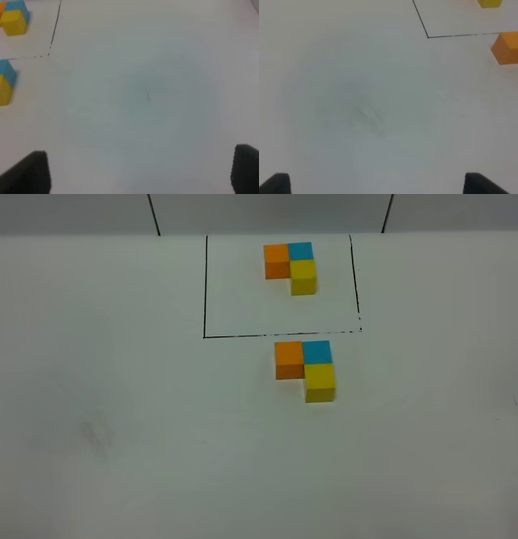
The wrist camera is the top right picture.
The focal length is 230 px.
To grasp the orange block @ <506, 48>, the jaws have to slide right.
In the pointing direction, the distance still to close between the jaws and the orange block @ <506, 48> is 13.9 in.
